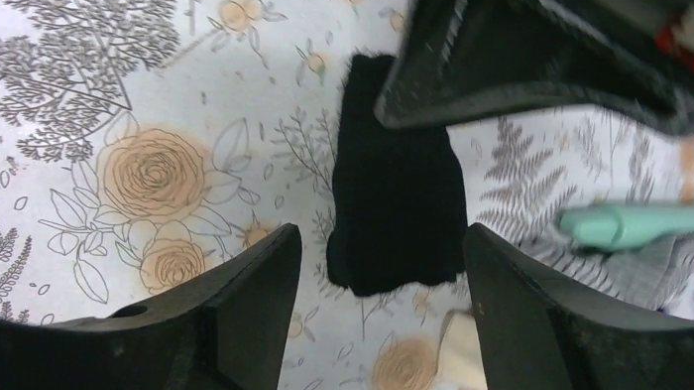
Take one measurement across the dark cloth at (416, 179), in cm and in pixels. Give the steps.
Real size ≈ 6.1 cm
Endpoints: (333, 172), (462, 183)
Apparent size = √((462 − 333)² + (183 − 172)²) = 129 px
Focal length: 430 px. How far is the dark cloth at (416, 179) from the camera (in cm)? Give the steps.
Distance from the camera = focal length × real size / apparent size = 430 × 6.1 / 129 = 20.3 cm
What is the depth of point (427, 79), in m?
0.166
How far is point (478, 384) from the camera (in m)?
0.265
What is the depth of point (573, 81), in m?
0.118
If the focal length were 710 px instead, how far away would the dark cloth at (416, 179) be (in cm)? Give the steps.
Distance from the camera = focal length × real size / apparent size = 710 × 6.1 / 129 = 33.6 cm
